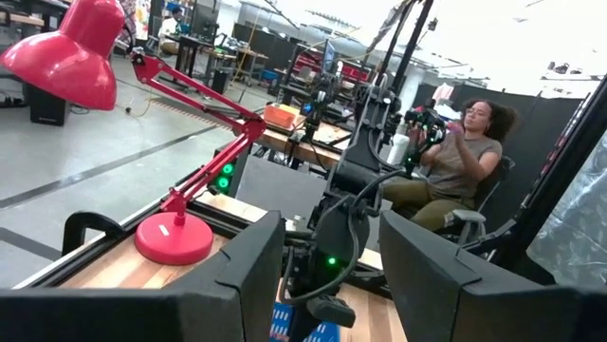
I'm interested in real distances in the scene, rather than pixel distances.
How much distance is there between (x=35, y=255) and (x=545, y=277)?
341.4 centimetres

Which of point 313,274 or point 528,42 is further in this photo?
point 528,42

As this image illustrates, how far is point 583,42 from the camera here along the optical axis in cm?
362.3

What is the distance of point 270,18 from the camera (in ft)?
16.88

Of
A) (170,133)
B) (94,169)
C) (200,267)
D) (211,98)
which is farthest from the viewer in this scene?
(170,133)

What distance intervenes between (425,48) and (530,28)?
1.36 metres

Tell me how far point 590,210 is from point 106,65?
114.35 inches

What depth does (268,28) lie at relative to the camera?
5194 millimetres

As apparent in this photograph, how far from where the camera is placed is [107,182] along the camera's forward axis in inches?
94.32

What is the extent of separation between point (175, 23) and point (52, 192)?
4.03m

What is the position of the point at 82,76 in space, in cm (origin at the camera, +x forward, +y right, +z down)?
(37.5, -27.6, -12.0)

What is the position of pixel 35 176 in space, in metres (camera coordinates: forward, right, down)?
(2.177, -1.934, 0.019)

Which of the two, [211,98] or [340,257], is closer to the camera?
[340,257]

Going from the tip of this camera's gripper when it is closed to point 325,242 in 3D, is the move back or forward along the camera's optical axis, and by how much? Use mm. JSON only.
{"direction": "forward", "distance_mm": 250}

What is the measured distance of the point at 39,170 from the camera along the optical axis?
2.25m

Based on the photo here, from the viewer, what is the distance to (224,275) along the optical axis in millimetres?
61

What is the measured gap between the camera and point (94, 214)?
1.801 feet

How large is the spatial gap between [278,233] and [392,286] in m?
0.04

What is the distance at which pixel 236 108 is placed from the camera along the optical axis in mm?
593

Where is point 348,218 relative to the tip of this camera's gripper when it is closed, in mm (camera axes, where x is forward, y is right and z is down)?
(254, 41, 33)

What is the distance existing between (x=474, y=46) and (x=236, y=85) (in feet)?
12.69

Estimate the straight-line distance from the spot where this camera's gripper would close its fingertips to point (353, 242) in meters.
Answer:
0.26

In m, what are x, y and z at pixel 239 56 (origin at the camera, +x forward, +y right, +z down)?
(5.349, -1.152, -2.040)

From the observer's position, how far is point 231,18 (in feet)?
17.06

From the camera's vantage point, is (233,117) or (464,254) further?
(233,117)

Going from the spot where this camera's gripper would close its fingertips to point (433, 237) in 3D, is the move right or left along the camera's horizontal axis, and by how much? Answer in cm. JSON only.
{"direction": "right", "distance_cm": 2.5}

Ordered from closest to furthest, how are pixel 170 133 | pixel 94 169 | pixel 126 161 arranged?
pixel 94 169 → pixel 126 161 → pixel 170 133
